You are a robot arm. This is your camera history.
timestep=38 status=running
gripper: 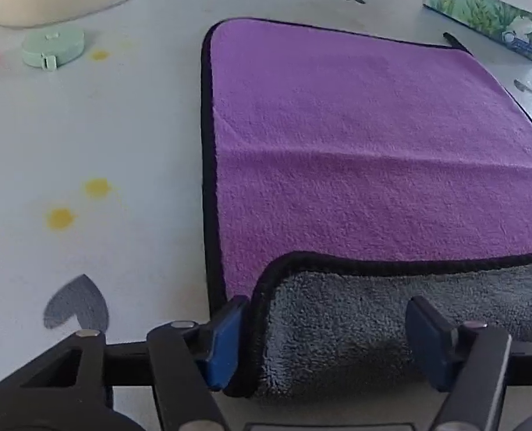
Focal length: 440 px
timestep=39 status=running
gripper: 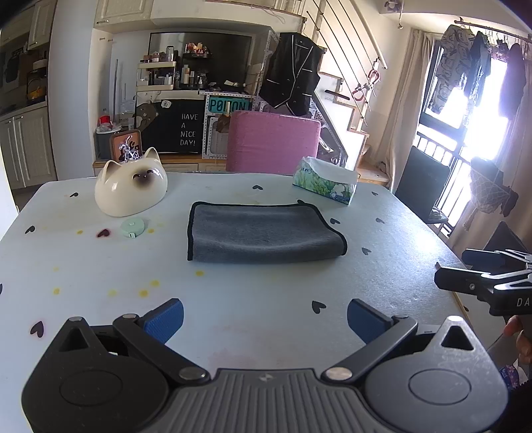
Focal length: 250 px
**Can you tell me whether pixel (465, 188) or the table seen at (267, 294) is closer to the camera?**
The table seen at (267, 294).

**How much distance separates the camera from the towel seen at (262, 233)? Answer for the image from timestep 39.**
48.8 cm.

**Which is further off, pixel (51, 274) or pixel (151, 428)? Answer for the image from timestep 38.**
Pixel (51, 274).

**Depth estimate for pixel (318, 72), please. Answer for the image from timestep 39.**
167.9 cm.

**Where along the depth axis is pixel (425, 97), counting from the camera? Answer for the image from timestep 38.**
32.1 cm.

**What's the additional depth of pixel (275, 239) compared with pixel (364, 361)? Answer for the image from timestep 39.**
41.6 cm.

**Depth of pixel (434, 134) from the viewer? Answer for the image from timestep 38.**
28.7 cm.

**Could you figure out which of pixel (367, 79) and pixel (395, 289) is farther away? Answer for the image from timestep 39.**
Pixel (367, 79).

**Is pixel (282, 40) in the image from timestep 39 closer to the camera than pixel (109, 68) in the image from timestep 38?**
No.

